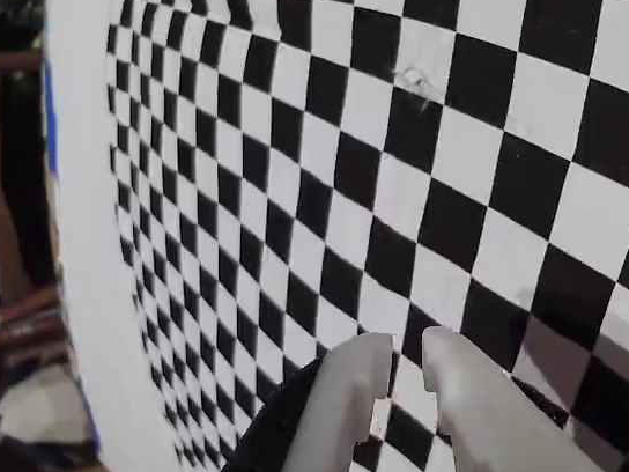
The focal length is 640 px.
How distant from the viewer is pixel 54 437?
3.941 ft

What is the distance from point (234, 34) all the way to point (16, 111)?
74.4 centimetres

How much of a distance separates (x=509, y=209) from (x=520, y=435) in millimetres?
81

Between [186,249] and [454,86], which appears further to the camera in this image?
[186,249]

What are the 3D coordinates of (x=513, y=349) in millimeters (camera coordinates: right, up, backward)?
(51, -30, -156)

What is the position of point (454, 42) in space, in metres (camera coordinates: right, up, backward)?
(0.035, 0.049, -0.151)

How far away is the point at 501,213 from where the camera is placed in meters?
0.151

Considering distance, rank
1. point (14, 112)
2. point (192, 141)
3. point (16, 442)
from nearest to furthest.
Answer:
point (192, 141), point (14, 112), point (16, 442)

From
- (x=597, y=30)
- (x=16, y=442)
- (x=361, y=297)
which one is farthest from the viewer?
(x=16, y=442)

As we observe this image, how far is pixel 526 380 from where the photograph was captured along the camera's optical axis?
154mm

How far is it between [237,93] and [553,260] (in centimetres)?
14.8

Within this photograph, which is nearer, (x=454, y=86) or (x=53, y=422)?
(x=454, y=86)

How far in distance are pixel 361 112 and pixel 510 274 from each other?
6.7 cm

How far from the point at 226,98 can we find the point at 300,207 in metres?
0.061

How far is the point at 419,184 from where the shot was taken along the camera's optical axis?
0.568 feet

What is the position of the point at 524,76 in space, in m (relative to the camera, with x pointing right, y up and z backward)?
(0.048, 0.037, -0.136)

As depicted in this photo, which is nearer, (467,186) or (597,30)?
(597,30)

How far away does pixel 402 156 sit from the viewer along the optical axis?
176mm

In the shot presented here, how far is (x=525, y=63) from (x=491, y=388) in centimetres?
8.0

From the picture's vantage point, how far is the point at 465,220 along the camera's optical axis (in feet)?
0.531

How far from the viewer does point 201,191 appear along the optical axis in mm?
291

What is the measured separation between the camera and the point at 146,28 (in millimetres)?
316

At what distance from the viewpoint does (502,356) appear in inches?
6.30
